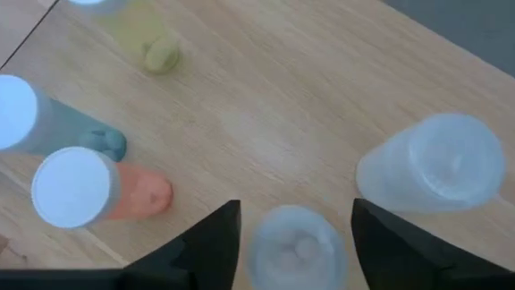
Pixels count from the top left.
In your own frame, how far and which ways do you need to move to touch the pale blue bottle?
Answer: left: 3.6 inches, then up: 1.3 inches, then back: 0.0 inches
